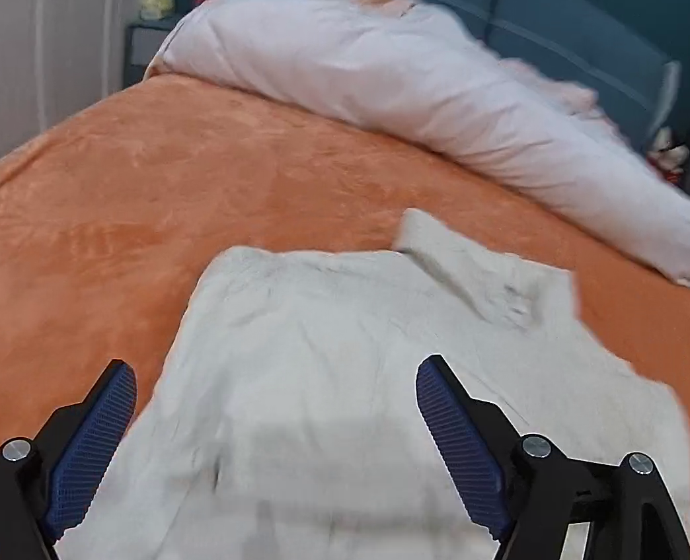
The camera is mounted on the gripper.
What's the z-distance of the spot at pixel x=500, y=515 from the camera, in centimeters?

6.6 centimeters

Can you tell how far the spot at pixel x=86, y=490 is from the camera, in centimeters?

6.8 centimeters

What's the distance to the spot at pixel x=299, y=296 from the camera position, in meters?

0.321 meters

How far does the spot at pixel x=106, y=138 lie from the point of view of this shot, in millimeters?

491 millimeters

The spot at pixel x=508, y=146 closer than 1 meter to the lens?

yes

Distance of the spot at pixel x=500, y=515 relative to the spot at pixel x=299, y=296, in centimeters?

26.5 centimeters

